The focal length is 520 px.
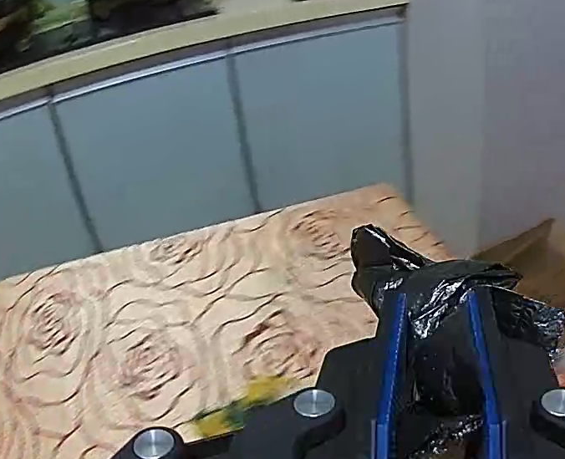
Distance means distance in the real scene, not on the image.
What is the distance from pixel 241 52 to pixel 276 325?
71.4 centimetres

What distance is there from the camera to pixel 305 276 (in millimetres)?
424

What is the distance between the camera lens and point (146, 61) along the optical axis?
915 mm

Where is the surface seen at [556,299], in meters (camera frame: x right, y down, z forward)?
(0.572, 0.161, 0.980)

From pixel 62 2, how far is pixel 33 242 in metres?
0.701

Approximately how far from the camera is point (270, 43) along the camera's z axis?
0.970m

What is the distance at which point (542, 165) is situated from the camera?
996 mm

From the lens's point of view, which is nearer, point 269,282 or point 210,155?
point 269,282

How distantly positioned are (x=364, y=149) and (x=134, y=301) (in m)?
0.827

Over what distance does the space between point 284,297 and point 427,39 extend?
76.3cm

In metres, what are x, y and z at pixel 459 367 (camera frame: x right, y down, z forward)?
(0.033, 0.028, 0.095)

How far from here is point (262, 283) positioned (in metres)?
0.424

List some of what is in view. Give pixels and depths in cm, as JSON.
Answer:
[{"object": "rose-patterned table", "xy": [12, 378], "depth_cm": 37.0}, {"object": "kitchen counter", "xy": [138, 43], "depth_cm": 89.4}, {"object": "crumpled black plastic bag", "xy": [430, 286], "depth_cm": 11.9}]

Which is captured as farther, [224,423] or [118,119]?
[118,119]

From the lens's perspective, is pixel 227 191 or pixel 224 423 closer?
pixel 224 423

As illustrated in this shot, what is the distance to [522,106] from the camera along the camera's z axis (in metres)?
0.897

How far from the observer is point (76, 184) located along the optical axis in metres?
0.984

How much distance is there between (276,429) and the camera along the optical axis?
0.247 feet
